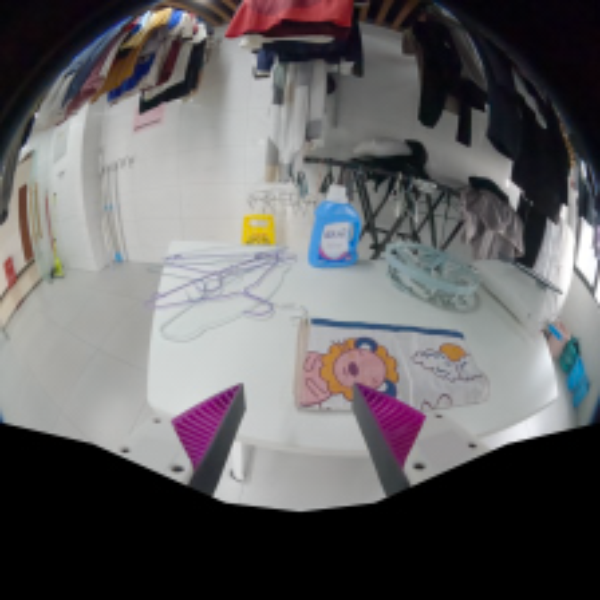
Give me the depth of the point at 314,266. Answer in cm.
65.9

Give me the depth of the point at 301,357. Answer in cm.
36.4

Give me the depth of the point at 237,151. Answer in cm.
143.7

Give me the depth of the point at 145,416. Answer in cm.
86.8

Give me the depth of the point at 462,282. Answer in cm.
57.4

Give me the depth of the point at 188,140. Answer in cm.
136.9

